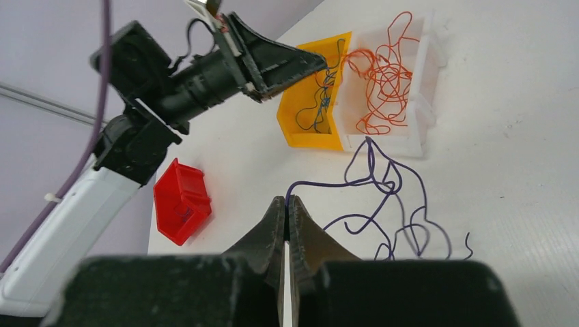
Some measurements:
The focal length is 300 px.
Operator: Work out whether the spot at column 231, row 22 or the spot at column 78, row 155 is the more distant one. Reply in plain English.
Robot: When the spot at column 231, row 22 and the spot at column 78, row 155 are compared by camera distance, the farther is the spot at column 78, row 155.
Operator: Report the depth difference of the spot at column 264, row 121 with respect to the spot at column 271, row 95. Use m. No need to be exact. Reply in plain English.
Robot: Along the optical axis, the spot at column 264, row 121 is offset behind the spot at column 271, row 95 by 0.31 metres.
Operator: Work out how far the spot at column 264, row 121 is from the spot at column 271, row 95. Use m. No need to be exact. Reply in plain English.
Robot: Measured point to point, the spot at column 264, row 121 and the spot at column 271, row 95 are 0.31 metres apart.
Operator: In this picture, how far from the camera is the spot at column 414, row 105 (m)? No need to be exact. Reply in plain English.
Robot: The spot at column 414, row 105 sits 0.35 metres from the camera.
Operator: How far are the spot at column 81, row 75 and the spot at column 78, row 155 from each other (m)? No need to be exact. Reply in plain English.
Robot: Going straight from the spot at column 81, row 75 to the spot at column 78, row 155 covers 0.24 metres.
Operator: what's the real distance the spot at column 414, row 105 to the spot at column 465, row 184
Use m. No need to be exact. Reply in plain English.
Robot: The distance separating the spot at column 414, row 105 and the spot at column 465, row 184 is roughly 0.12 metres.
